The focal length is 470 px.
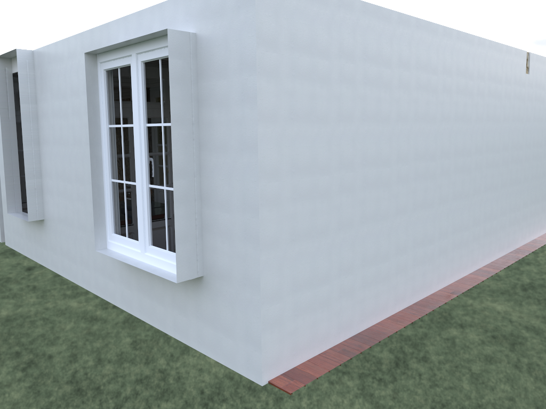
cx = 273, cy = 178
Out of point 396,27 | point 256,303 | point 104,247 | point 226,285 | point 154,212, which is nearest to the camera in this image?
point 256,303

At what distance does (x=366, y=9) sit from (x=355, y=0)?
0.18 meters

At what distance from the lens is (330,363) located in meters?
3.83

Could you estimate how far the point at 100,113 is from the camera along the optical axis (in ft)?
15.7

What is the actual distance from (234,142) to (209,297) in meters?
1.34

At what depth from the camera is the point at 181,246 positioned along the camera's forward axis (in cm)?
378

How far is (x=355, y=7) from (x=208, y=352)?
320cm

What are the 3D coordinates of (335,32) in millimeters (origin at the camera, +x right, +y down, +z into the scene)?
(509, -1196, 3865)

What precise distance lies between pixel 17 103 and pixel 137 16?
4.86 meters

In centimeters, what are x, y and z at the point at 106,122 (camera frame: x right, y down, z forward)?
(-167, -56, 474)

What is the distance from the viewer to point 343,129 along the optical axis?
4032 mm

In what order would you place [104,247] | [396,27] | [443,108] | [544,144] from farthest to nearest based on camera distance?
[544,144] > [443,108] > [104,247] > [396,27]

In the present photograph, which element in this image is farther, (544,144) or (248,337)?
(544,144)

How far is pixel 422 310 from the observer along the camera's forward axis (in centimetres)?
490

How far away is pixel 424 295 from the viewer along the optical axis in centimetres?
526

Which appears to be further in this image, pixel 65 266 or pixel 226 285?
pixel 65 266

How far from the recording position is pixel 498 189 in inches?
260

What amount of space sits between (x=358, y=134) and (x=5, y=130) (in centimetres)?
554

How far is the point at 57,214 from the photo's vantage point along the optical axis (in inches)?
245

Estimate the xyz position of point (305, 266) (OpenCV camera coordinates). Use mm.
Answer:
(259, 707, 3793)

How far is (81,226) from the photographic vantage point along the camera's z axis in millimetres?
5697

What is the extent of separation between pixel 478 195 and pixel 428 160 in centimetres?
146

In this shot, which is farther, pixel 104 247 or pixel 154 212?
pixel 154 212
